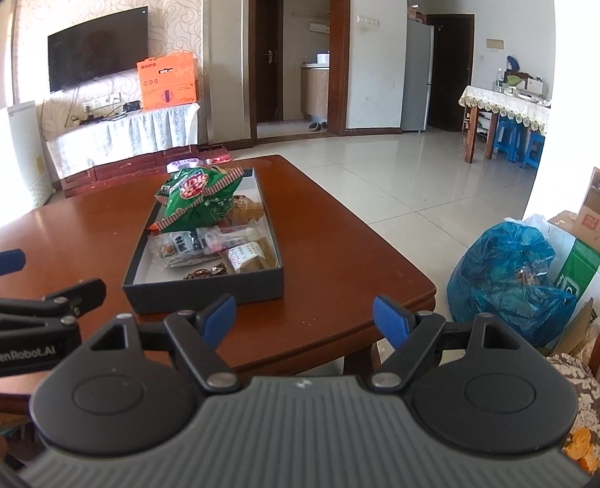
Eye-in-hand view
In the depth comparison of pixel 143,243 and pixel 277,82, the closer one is pixel 143,243.
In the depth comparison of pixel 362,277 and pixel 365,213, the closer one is pixel 362,277.
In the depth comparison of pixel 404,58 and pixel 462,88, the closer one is pixel 404,58.
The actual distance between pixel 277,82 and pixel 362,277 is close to 13 feet.
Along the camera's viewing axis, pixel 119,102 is 6 feet out.
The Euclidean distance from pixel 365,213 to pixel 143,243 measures 4 feet.
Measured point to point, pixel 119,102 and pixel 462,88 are 15 feet apart.
